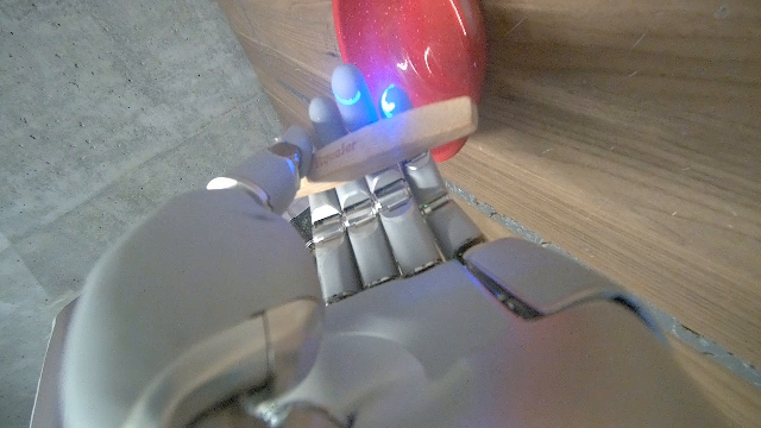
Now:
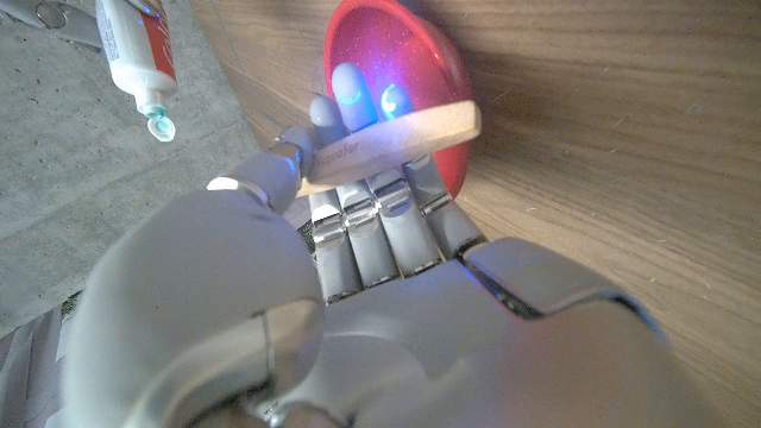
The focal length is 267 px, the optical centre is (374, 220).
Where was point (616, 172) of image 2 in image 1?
[636, 98]
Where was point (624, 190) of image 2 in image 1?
[645, 117]
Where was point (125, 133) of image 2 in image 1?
[155, 112]
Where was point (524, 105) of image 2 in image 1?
[539, 34]
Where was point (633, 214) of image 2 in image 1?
[653, 143]
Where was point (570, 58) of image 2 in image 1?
out of view
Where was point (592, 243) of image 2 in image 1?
[610, 180]
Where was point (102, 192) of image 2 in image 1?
[141, 169]
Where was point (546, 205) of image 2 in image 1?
[562, 144]
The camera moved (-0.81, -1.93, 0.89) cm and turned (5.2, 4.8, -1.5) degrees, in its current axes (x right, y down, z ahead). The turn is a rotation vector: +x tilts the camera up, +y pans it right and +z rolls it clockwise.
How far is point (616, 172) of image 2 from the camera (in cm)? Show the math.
Same point in image 1: (636, 98)
Lens distortion: small, but non-square pixels can throw off triangulation
Depth ~ 16.0 cm
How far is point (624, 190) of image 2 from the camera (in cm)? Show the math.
Same point in image 1: (645, 117)
Lens distortion: small, but non-square pixels can throw off triangulation
Depth ~ 16.1 cm
